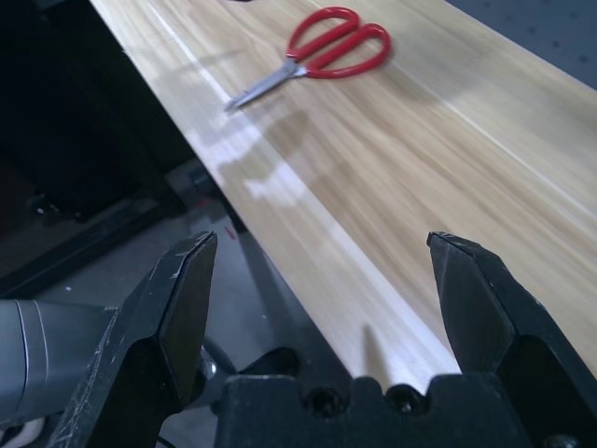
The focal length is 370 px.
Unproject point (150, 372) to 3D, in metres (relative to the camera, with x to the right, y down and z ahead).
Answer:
(-0.032, 0.033, 0.080)

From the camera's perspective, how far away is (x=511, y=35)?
0.319m

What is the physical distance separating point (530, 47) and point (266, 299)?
667 millimetres

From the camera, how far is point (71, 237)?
35.89 inches

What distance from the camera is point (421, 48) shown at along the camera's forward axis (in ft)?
1.093

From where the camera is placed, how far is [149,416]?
78 millimetres

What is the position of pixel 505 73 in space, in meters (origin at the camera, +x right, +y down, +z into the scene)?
(0.177, -0.124, 0.306)

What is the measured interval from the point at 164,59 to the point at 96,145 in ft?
1.849

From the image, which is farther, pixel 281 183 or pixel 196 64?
pixel 196 64

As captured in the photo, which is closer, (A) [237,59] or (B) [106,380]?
(B) [106,380]

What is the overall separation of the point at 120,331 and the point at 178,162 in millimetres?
1019

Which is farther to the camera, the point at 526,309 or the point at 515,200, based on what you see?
the point at 515,200

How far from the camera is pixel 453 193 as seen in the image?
25.4cm

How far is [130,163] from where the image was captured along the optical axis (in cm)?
76.8

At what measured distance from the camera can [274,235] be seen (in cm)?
25.2

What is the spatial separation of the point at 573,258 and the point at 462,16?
0.827 feet

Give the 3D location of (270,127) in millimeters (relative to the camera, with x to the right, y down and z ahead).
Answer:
(-20, -77, 304)

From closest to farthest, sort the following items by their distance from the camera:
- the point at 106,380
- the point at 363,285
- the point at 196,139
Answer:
the point at 106,380 → the point at 363,285 → the point at 196,139

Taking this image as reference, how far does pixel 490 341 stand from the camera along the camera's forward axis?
0.086 m

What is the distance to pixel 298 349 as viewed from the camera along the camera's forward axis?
76.5cm

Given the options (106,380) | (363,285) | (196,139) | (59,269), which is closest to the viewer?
(106,380)

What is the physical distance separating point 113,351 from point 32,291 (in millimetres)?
1032

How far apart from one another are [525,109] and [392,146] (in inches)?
4.30
